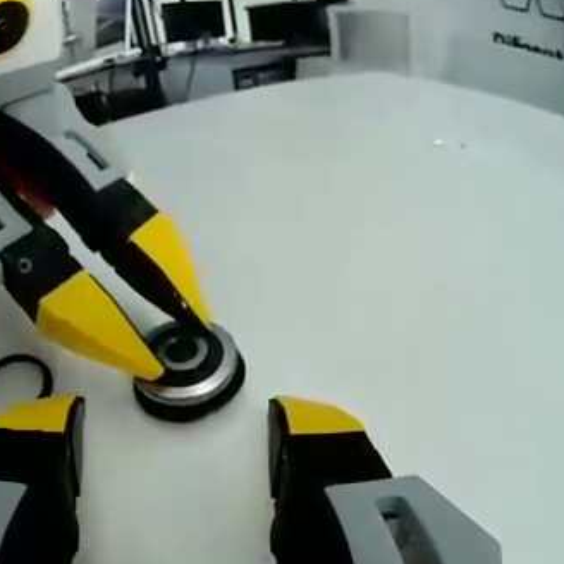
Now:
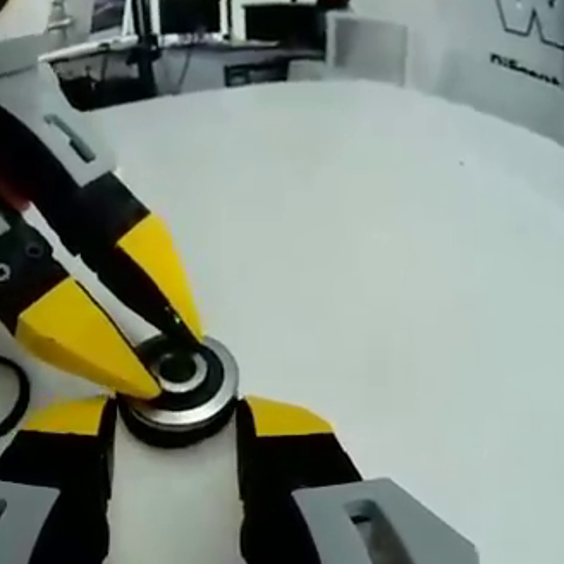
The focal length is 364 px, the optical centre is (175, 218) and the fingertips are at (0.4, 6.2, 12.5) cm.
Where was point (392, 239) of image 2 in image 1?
[393, 224]
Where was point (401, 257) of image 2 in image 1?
[402, 240]
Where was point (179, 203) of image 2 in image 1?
[189, 203]
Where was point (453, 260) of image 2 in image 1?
[454, 240]
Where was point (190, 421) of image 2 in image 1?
[193, 395]
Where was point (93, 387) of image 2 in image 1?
[107, 370]
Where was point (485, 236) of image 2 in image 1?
[488, 214]
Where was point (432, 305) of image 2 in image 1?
[432, 283]
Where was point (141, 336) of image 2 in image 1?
[153, 322]
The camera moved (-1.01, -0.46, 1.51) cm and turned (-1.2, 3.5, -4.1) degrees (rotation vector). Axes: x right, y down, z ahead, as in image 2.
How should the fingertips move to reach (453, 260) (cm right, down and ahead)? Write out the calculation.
Same point in image 1: (454, 240)
Lens distortion: too large to triangulate
Estimated depth ≈ 18.4 cm
Right of the camera ≈ 17.9 cm
Down from the camera ≈ 2.7 cm
Offset = (right, down, depth) − fingertips = (17.9, 2.7, 18.4) − (0.4, 6.2, 12.5) = (17.5, -3.5, 5.9) cm
Would the fingertips close on that exact spot? no
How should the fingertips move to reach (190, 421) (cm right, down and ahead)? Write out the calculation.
Same point in image 1: (193, 395)
Lens distortion: too large to triangulate
Estimated depth ≈ 10.1 cm
Right of the camera ≈ 0.5 cm
Down from the camera ≈ 6.3 cm
Offset = (right, down, depth) − fingertips = (0.5, 6.3, 10.1) − (0.4, 6.2, 12.5) = (0.1, 0.1, -2.4) cm
Would the fingertips close on that exact spot? yes
